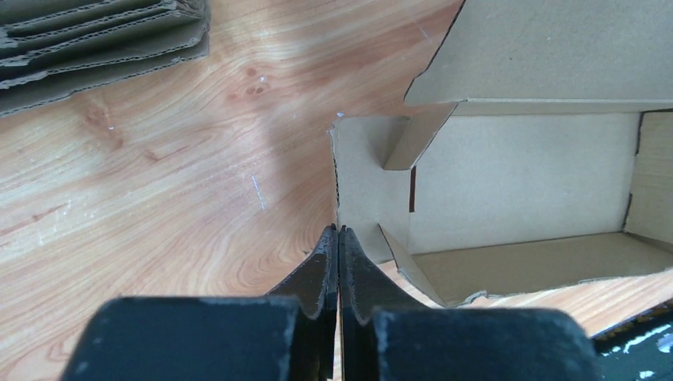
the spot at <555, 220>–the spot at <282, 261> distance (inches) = 8
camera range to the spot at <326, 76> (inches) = 8
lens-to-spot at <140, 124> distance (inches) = 8
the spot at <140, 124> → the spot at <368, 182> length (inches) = 5
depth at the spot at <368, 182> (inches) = 8
